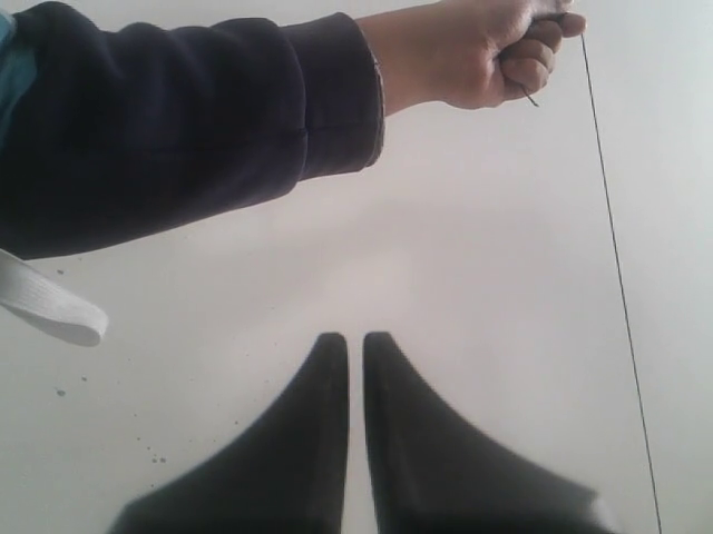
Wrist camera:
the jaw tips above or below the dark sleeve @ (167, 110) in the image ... Below
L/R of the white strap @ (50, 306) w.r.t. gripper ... Left
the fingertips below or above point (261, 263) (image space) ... Below
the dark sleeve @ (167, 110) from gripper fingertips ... 12 cm
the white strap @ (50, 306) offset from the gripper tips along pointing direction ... 3 cm
